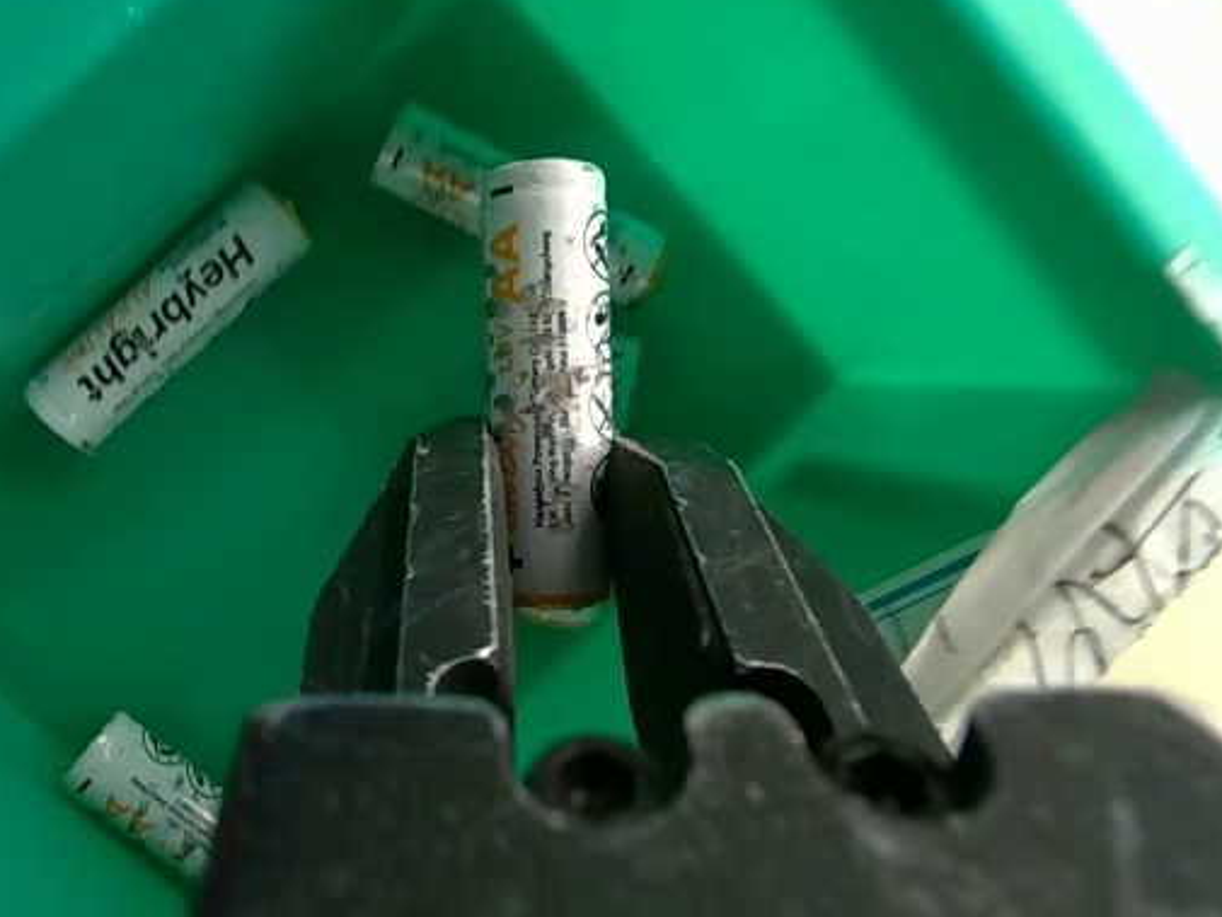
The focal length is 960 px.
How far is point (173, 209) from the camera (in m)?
0.15
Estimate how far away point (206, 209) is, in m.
0.16
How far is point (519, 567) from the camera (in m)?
0.10
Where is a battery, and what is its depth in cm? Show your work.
Position in the image: (243, 245)
Endpoints: (49, 426), (286, 206)
Size in pixels = sqrt((286 - 49)^2 + (426 - 206)^2) = 323 px
Physical size ≈ 5.2 cm
Depth = focal length * physical size / size in pixels = 960 * 5.2 / 323 = 15.5 cm
